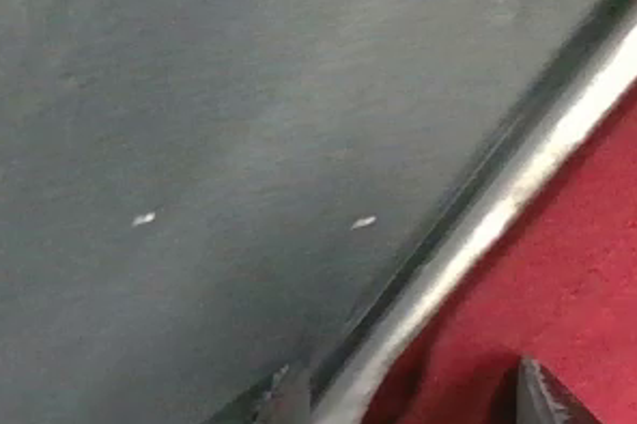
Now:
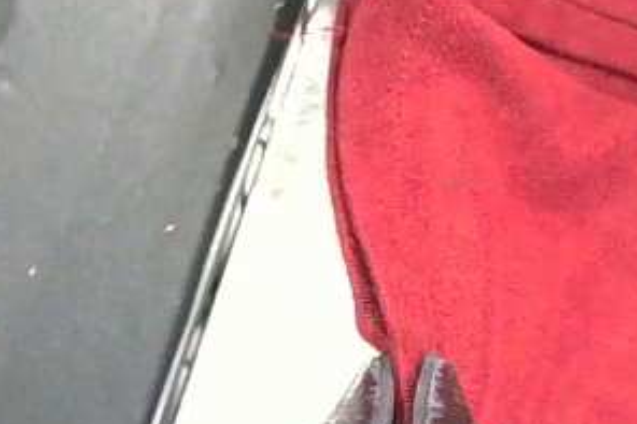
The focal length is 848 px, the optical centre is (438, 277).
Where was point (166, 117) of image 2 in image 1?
[415, 59]
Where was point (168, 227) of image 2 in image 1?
[363, 221]
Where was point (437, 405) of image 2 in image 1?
on the gripper
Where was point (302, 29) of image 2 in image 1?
out of view
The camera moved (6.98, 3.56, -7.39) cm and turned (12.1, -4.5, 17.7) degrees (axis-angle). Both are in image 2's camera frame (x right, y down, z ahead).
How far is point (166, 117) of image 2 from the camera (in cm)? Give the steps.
Match in image 1: (415, 59)
Lens distortion: small
Without the rotation = (415, 59) rotated by (-12.1, 4.5, -17.7) degrees = (444, 247)
Shift in x = 444 - 166 = 278 px
Pixels from centre = 444 - 438 = 6 px
Depth = (focal length * move right - pixels from centre * move ahead) / shift = (848 * 6.98 - 6 * (-7.39)) / 278 = (5919.04 - (-44.34)) / 278 = 5963.38 / 278 = 21.5 cm
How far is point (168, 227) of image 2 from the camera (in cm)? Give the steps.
Match in image 1: (363, 221)
Lens distortion: small
Without the rotation = (363, 221) rotated by (-12.1, 4.5, -17.7) degrees = (443, 414)
Shift in x = 443 - 168 = 275 px
Pixels from centre = 443 - 438 = 5 px
Depth = (focal length * move right - pixels from centre * move ahead) / shift = (848 * 6.98 - 5 * (-7.39)) / 275 = (5919.04 - (-36.95)) / 275 = 5955.99 / 275 = 21.7 cm
